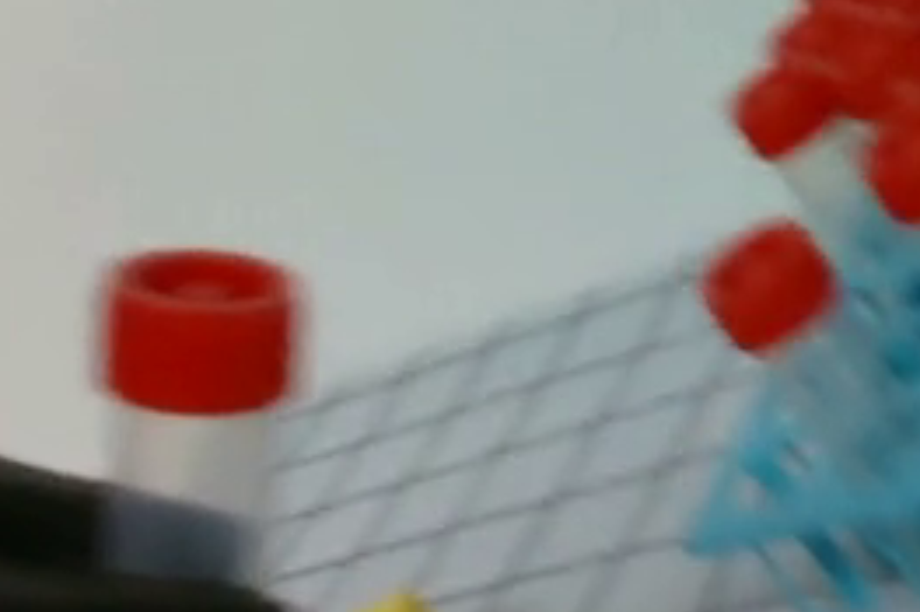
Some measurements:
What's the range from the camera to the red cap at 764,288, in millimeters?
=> 430 mm
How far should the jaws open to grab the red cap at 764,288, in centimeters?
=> 2.5 cm
